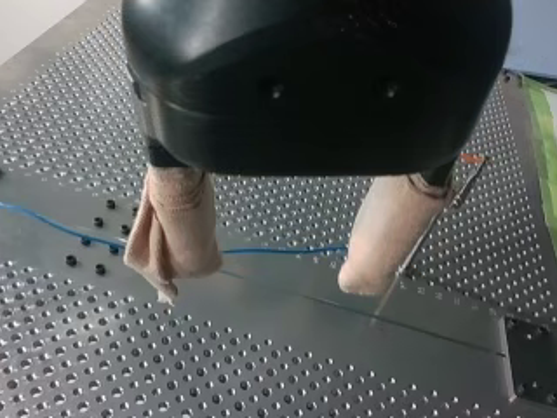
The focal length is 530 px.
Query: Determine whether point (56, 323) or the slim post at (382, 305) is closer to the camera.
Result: Point (56, 323)
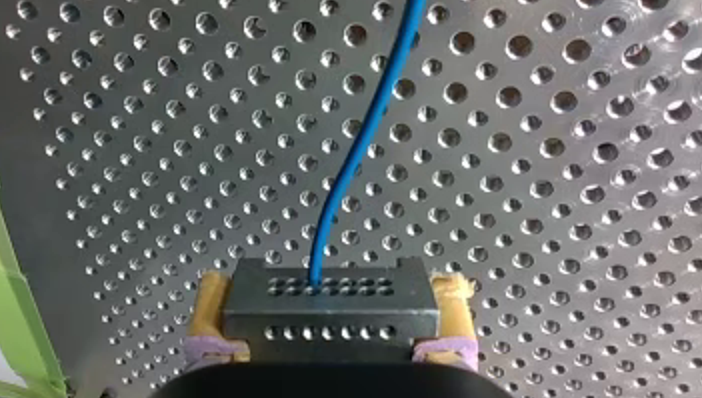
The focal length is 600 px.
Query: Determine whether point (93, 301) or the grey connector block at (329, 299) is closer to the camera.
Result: The grey connector block at (329, 299)
